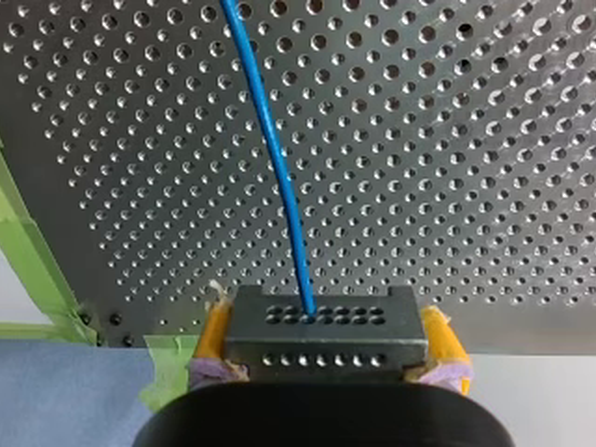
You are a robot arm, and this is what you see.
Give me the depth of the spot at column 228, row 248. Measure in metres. 0.433 metres
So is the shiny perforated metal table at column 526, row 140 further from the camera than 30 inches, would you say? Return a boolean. False
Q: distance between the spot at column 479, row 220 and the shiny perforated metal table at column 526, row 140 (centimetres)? 6.6 centimetres
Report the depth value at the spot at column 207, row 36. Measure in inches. 12.9 inches
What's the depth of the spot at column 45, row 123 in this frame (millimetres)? 384 millimetres
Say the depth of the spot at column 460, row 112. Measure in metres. 0.335 metres
